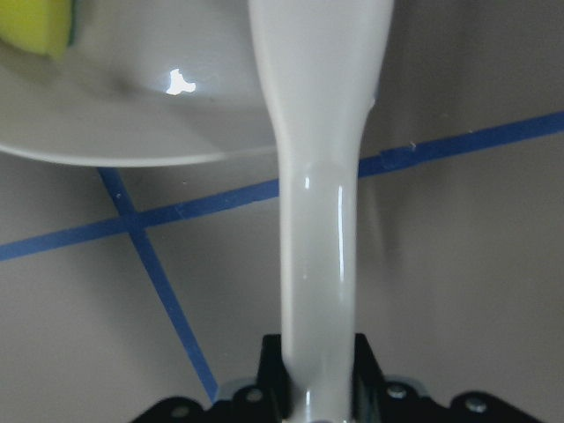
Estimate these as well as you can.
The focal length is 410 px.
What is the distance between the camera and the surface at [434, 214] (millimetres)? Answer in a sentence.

In camera coordinates, the surface at [434, 214] has a depth of 212 millimetres.

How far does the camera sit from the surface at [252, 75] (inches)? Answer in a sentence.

The z-distance from the camera to the surface at [252, 75] is 6.6 inches.

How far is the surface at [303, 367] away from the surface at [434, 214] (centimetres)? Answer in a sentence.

As the crow flies, the surface at [303, 367] to the surface at [434, 214] is 12.1 centimetres.

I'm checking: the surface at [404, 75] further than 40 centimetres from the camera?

no

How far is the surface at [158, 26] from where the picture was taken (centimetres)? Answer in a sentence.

The depth of the surface at [158, 26] is 16.0 centimetres.

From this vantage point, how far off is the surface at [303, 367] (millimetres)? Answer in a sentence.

The surface at [303, 367] lies at roughly 126 millimetres from the camera.

